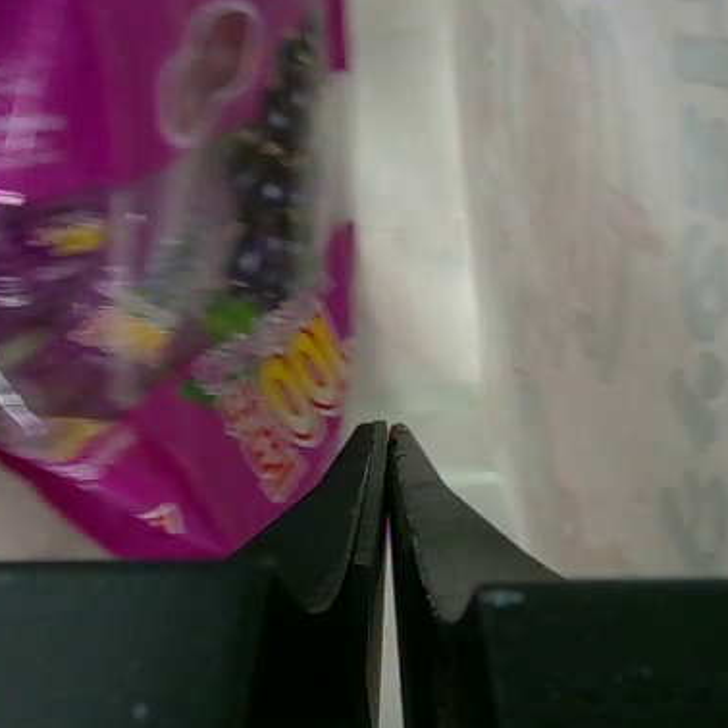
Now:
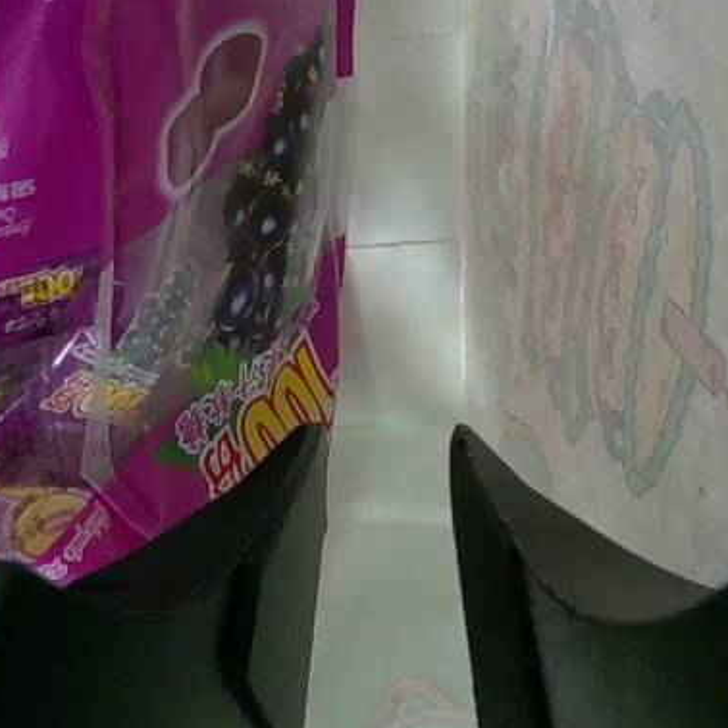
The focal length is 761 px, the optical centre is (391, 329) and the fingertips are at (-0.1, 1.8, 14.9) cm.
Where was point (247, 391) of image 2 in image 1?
[262, 347]
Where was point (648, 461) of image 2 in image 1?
[610, 344]
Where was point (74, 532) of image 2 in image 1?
[99, 444]
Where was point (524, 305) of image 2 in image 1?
[517, 262]
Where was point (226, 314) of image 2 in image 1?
[237, 269]
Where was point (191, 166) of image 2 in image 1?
[189, 120]
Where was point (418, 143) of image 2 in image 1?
[418, 137]
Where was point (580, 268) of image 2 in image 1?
[551, 201]
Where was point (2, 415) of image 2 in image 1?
[37, 342]
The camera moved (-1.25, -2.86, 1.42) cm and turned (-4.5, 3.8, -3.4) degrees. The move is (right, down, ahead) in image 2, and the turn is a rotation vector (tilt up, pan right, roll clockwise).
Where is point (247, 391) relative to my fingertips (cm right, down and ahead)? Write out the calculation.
Same point in image 1: (262, 347)
Lens distortion: small
Without the rotation = (262, 347) rotated by (4.5, -3.8, 3.4) degrees = (210, 278)
Parallax in y = 278 - 391 = -113 px
Pixels from centre = 278 - 329 = -51 px
Depth = (focal length * move down - pixels from centre * move ahead) / parallax = (761 * (-2.86) - (-51) * 1.42) / (-113) = (-2176.46 - (-72.42)) / (-113) = -2104.04 / (-113) = 18.6 cm
Right of the camera = (x - centre x) * depth / focal length = (247 - 391) * 18.6 / 761 = -3.5 cm
Down from the camera = (y - centre y) * depth / focal length = (391 - 329) * 18.6 / 761 = 1.5 cm
Offset = (right, down, depth) - fingertips = (-3.5, 1.5, 18.6) - (-0.1, 1.8, 14.9) = (-3.4, -0.3, 3.7) cm
Between the fingers? no
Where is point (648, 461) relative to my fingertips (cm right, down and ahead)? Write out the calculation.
Same point in image 1: (610, 344)
Lens distortion: small
Without the rotation = (610, 344) rotated by (4.5, -3.8, 3.4) degrees = (557, 296)
Parallax in y = 296 - 461 = -165 px
Pixels from centre = 296 - 329 = -33 px
Depth = (focal length * move down - pixels from centre * move ahead) / parallax = (761 * (-2.86) - (-33) * 1.42) / (-165) = (-2176.46 - (-46.86)) / (-165) = -2129.6 / (-165) = 12.9 cm
Right of the camera = (x - centre x) * depth / focal length = (648 - 391) * 12.9 / 761 = 4.4 cm
Down from the camera = (y - centre y) * depth / focal length = (461 - 329) * 12.9 / 761 = 2.2 cm
Offset = (right, down, depth) - fingertips = (4.4, 2.2, 12.9) - (-0.1, 1.8, 14.9) = (4.5, 0.4, -2.0) cm
Between the fingers? maybe
